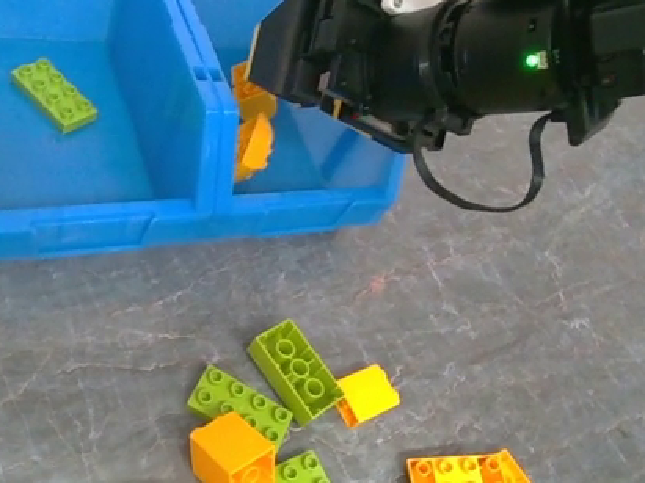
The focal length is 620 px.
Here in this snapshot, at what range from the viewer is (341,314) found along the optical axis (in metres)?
0.47

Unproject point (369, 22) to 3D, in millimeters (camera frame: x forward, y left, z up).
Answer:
(345, -24, 117)

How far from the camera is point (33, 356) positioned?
34.8cm

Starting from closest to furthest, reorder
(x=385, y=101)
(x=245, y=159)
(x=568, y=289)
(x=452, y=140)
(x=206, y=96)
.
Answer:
1. (x=385, y=101)
2. (x=206, y=96)
3. (x=245, y=159)
4. (x=568, y=289)
5. (x=452, y=140)

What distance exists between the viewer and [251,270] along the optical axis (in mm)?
455

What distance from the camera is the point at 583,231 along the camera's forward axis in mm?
666

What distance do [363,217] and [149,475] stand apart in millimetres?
248

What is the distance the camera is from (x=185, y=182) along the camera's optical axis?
39.6 centimetres

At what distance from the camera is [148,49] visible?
43.7 cm

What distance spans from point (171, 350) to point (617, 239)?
505 millimetres

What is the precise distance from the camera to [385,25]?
0.34m

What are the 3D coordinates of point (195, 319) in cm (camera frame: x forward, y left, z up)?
(41.1, 8.7, -5.3)

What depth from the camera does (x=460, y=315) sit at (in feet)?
1.71

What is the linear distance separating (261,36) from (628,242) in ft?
1.61

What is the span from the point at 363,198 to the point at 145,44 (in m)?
0.19

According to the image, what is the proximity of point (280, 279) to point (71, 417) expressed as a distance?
0.18 metres

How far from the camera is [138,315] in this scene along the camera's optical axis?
39.3 centimetres

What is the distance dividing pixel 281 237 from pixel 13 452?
25.0 centimetres

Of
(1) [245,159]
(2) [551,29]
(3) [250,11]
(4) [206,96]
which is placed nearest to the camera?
(2) [551,29]

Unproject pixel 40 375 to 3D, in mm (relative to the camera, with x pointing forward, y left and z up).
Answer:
(343, 167, -79)

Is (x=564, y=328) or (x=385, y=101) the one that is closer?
(x=385, y=101)

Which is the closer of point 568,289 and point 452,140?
point 568,289

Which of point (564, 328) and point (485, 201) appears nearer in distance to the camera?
point (564, 328)
